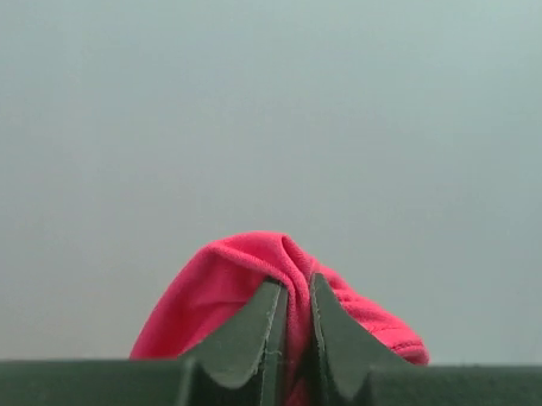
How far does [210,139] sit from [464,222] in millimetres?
396

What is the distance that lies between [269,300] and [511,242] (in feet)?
2.320

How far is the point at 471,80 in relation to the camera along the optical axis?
24.04 inches

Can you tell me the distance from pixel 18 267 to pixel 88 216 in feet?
0.247

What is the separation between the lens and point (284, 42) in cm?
49.3

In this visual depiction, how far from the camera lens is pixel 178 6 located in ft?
1.438

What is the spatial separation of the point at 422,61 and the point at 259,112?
229 millimetres

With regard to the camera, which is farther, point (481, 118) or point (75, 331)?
point (481, 118)

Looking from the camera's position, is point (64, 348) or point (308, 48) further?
point (308, 48)

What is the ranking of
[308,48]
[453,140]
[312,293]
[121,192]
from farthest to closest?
[453,140] > [308,48] > [121,192] > [312,293]

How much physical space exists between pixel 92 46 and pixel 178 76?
0.257 feet

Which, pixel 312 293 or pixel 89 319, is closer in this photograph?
pixel 312 293

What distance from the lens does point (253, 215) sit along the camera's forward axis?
52.9 centimetres

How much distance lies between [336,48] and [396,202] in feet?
0.702

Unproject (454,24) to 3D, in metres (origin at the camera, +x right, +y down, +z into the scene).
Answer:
(0.232, -0.226, 0.583)

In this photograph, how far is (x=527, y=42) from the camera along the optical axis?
614mm

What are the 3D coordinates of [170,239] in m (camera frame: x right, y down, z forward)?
(-0.104, 0.038, 0.492)

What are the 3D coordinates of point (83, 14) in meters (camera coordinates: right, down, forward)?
(-0.156, -0.158, 0.406)

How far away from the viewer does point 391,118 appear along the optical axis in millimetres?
578

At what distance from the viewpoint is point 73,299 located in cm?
46.2

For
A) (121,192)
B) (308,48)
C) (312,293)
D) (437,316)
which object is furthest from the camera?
(437,316)

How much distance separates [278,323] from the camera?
0.107 meters

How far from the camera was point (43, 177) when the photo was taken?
0.423 metres
